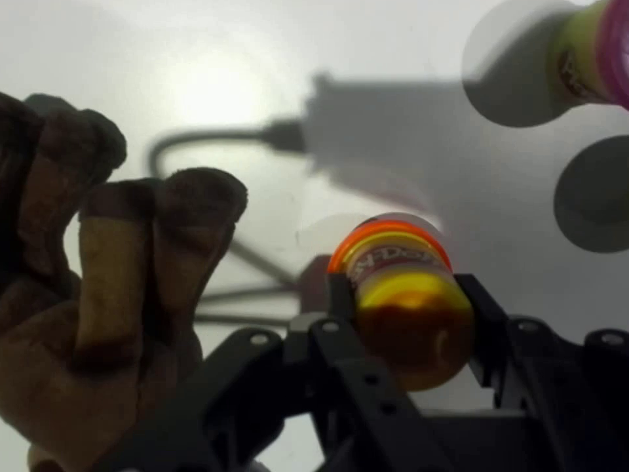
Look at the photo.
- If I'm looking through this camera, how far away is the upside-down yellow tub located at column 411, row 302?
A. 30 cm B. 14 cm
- B. 14 cm
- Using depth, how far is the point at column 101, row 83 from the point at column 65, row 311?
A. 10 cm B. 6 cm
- A. 10 cm
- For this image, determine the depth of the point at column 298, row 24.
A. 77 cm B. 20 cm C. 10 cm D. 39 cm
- B. 20 cm
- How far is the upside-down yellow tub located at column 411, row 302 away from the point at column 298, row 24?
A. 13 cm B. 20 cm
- A. 13 cm
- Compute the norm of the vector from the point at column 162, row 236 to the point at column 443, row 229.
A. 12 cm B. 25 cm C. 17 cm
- A. 12 cm
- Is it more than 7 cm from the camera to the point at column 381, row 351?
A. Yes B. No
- A. Yes
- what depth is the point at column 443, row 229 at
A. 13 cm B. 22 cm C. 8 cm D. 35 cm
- B. 22 cm
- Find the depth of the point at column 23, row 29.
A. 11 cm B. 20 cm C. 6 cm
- B. 20 cm
